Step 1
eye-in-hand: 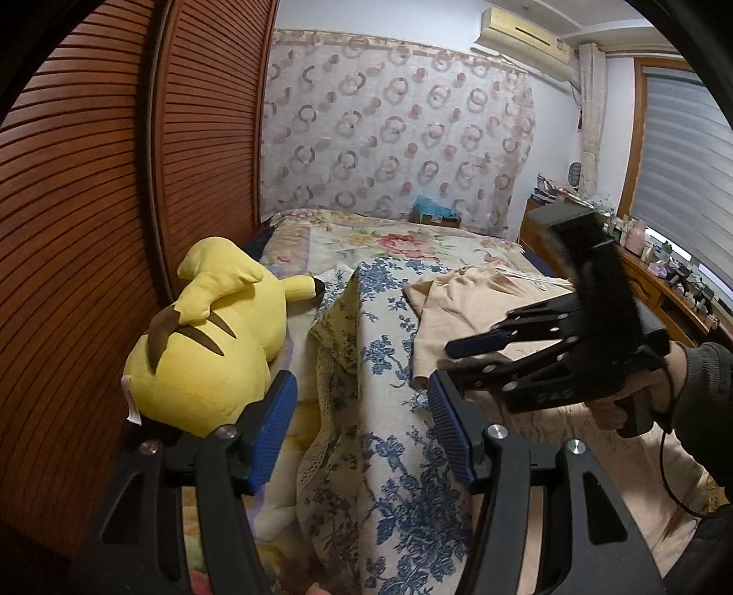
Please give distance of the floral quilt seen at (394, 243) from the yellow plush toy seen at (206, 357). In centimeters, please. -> ~106.9 centimeters
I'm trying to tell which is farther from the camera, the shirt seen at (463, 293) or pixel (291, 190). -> It's pixel (291, 190).
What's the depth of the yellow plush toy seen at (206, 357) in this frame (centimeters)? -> It's about 33.8 centimeters away.
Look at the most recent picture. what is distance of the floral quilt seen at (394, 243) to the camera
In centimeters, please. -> The floral quilt seen at (394, 243) sits about 128.1 centimeters away.
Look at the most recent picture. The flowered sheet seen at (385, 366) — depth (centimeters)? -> That's 24.6 centimeters.
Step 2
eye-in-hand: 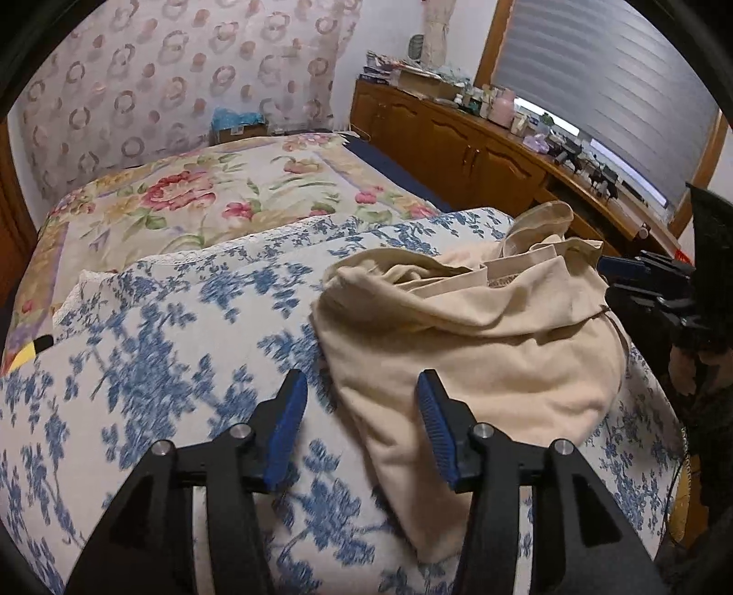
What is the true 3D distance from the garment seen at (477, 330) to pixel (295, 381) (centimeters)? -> Roughly 9.1 centimeters in a straight line.
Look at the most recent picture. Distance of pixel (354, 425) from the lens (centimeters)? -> Somewhere near 13.9 centimeters.
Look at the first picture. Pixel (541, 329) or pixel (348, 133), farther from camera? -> pixel (348, 133)
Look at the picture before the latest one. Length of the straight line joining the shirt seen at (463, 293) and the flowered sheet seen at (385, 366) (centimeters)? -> Looks like 17.1 centimeters.
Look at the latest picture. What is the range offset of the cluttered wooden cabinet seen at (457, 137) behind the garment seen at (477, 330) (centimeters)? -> It's 108.6 centimeters farther away.
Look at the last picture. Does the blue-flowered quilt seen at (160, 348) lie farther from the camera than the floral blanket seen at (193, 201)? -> Nope
